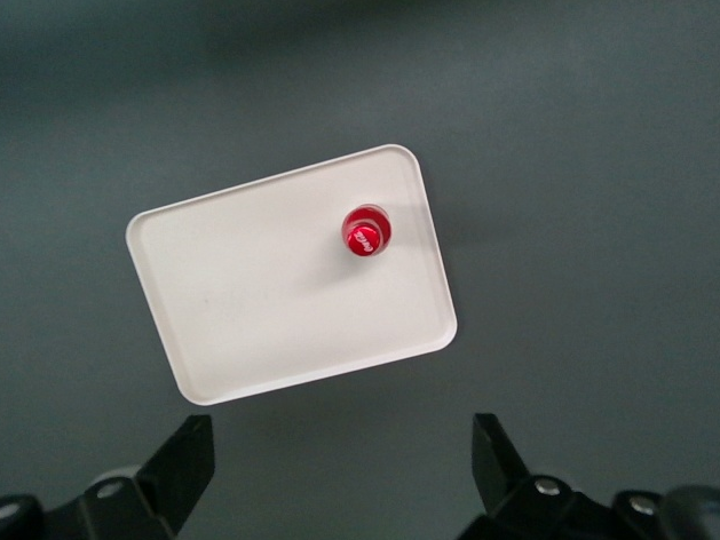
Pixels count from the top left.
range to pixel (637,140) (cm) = 53
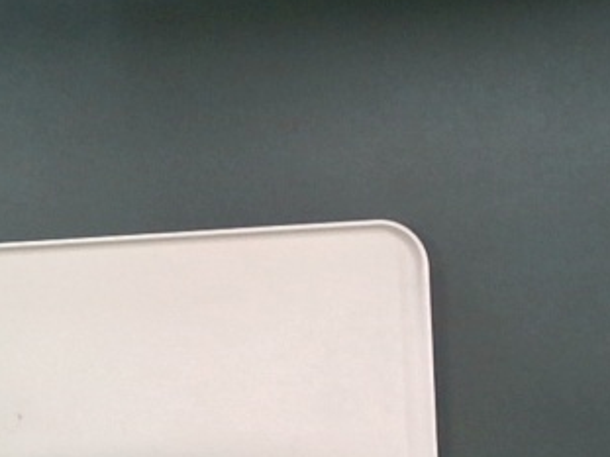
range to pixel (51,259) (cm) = 56
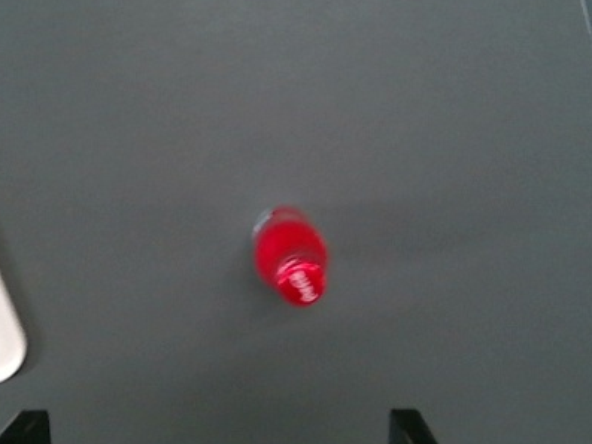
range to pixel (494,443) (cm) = 56
